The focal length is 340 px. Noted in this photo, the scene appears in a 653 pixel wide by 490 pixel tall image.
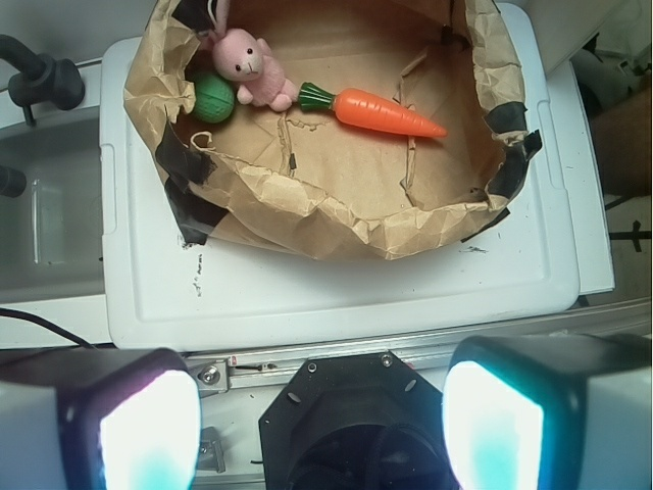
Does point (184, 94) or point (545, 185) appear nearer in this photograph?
point (184, 94)

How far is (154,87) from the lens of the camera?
21.0cm

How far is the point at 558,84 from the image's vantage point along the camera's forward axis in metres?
0.341

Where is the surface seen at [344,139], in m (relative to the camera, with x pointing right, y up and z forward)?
(0.032, 0.104, 0.316)

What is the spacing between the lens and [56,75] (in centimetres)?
30.7

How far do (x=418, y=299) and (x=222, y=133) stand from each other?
9.58 inches

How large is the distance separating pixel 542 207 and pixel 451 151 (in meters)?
0.115

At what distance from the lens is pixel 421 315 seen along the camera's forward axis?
0.320 m

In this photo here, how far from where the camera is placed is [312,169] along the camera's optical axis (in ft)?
1.028

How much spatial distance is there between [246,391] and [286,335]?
2.73 inches

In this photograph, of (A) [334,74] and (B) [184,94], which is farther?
(A) [334,74]

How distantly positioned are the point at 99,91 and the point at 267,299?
0.288 meters

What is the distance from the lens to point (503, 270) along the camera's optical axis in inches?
12.76

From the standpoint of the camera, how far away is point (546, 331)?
1.053 ft

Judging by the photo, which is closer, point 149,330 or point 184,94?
point 184,94

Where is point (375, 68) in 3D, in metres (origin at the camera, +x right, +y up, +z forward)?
(0.065, 0.178, 0.324)

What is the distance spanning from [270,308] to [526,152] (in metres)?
0.240

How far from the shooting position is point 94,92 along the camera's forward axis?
34.5 cm

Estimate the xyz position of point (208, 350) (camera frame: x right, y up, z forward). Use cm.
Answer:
(-9.8, -9.8, 32.4)

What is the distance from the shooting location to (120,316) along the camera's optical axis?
326 millimetres

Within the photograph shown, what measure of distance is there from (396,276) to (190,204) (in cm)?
19.6
